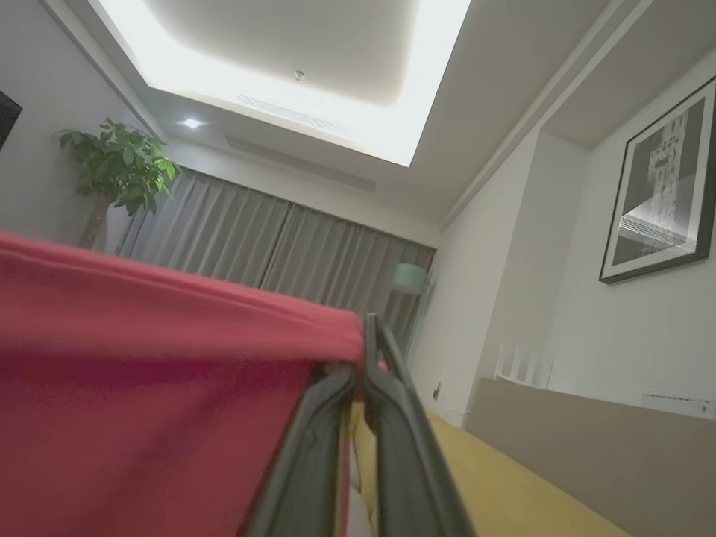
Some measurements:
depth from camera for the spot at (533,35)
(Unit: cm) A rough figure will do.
167 centimetres

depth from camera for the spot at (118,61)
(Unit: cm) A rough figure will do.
281 centimetres

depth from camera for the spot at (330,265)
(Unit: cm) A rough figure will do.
358 centimetres

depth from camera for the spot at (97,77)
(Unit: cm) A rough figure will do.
277 centimetres

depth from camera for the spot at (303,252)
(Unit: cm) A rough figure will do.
359 centimetres

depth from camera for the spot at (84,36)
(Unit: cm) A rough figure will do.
252 centimetres

